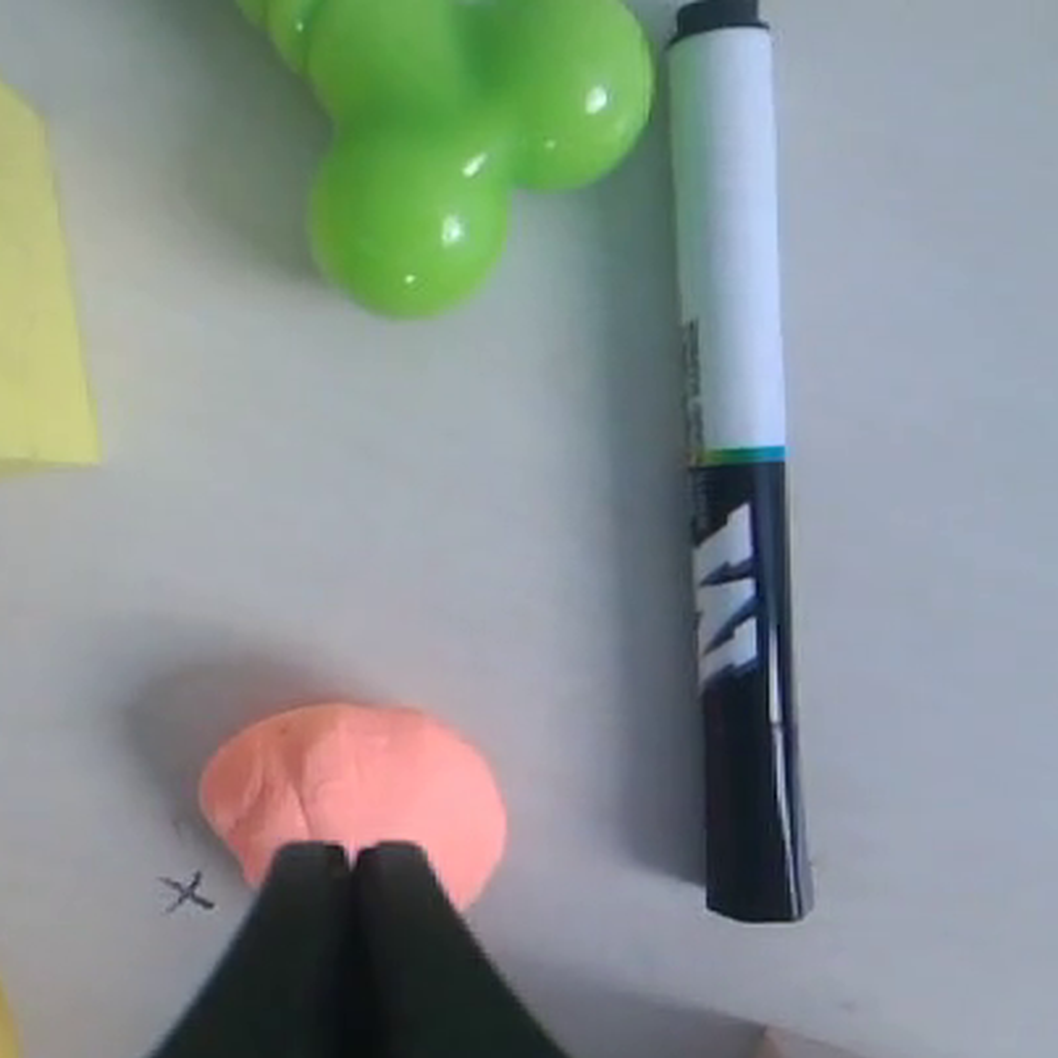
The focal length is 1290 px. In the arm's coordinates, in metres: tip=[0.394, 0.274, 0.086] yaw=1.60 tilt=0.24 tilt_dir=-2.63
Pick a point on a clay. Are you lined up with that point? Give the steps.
Clay: at (355, 781)
Where the gripper would land: (403, 710)
Gap right in the picture ≈ -0.007 m
Gap up in the picture ≈ -0.011 m
Picture right, in the arm's axes = (cos(yaw), sin(yaw)) = (cos(1.60), sin(1.60)) = (-0.029, 1.000)
Picture up, in the arm's axes = (-sin(yaw), cos(yaw)) = (-1.000, -0.029)
Move = gap right × picture right + gap up × picture up = -0.007 × (-0.029, 1.000) + (-0.011) × (-1.000, -0.029) = (0.011, -0.007) m
Target = tip + move = (0.394, 0.274) + (0.011, -0.007) = (0.405, 0.267) m
Distance to move = √(0.011² + (-0.007)²) = 0.013 m
Lined up (within 0.02 m)? 0.013 < 0.02, so yes
